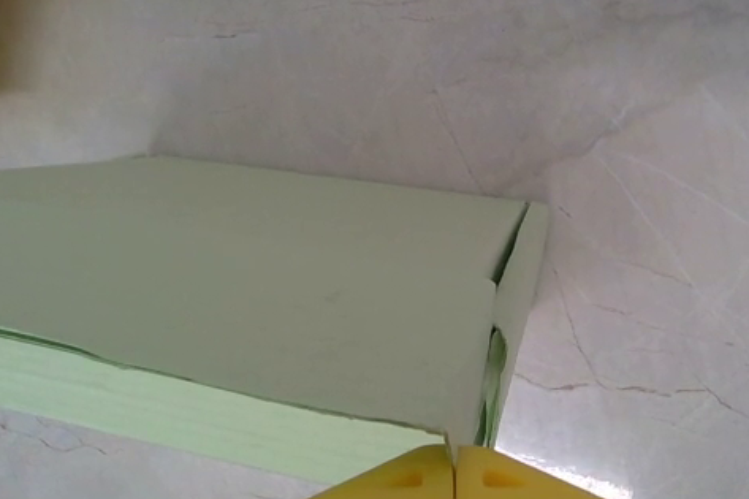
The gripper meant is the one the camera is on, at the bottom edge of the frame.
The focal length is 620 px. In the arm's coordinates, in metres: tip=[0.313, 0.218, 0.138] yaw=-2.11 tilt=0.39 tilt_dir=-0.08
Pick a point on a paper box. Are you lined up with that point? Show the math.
Paper box: at (309, 327)
Where the gripper would land: (515, 313)
Error right in the image ~ -0.026 m
Error up in the image ~ 0.020 m (measured in the arm's xy plane; from this camera angle, the point appears below the landing spot)
Image right, in the arm's axes = (cos(yaw), sin(yaw)) = (cos(-2.11), sin(-2.11)) = (-0.513, -0.858)
Image up, in the arm's axes = (-sin(yaw), cos(yaw)) = (0.858, -0.513)
Move = error right * image right + error up * image up = -0.026 * (-0.513, -0.858) + 0.020 * (0.858, -0.513) = (0.030, 0.012) m
Goal = tip + move = (0.313, 0.218) + (0.030, 0.012) = (0.343, 0.230) m
Length of the move = sqrt(0.030**2 + 0.012**2) = 0.032 m
Lined up (within 0.02 m)? 0.032 >= 0.02, so no
